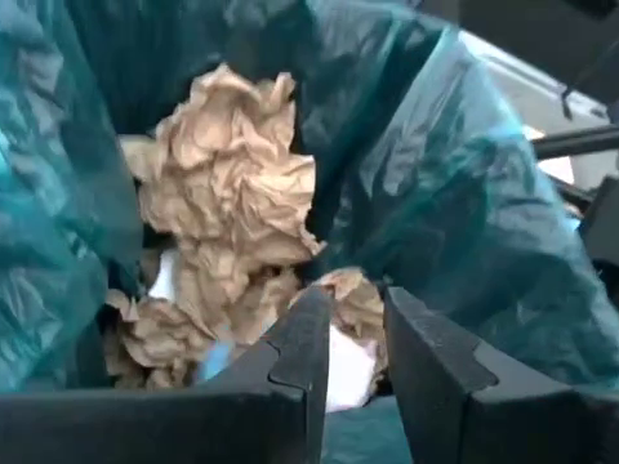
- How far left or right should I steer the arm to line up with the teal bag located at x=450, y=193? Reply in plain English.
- It's 45 millimeters right.
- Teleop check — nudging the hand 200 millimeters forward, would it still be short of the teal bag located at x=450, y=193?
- no
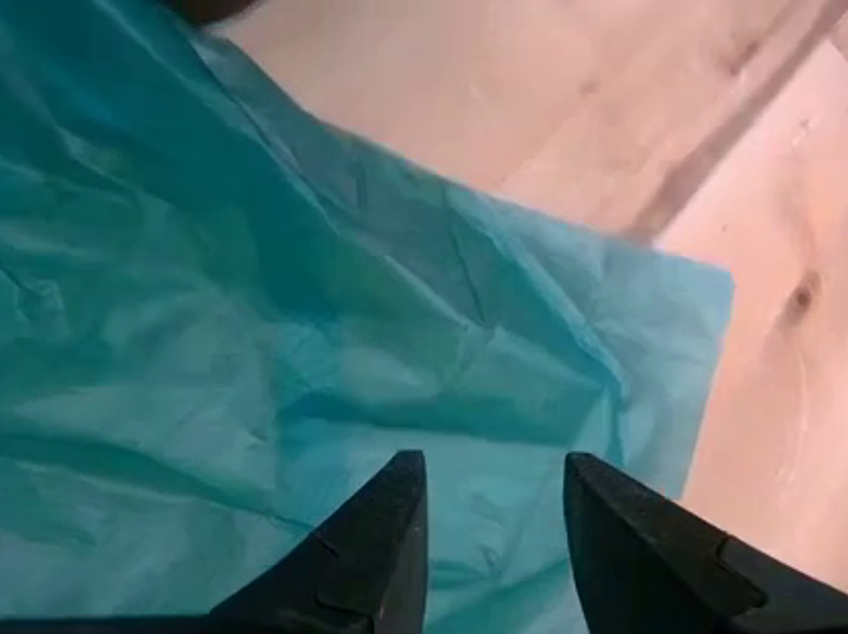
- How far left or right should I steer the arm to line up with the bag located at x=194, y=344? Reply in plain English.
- It's 62 millimeters left.
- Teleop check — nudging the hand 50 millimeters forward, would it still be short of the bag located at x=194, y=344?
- no
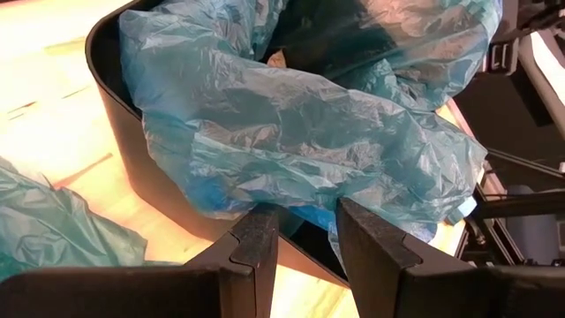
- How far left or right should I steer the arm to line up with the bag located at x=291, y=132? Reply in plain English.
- It's 7 millimeters left.
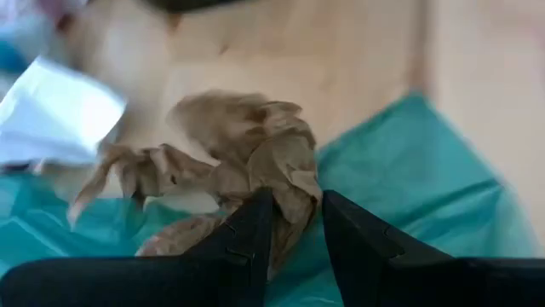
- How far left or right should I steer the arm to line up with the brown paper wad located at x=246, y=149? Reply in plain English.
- It's 23 millimeters left.
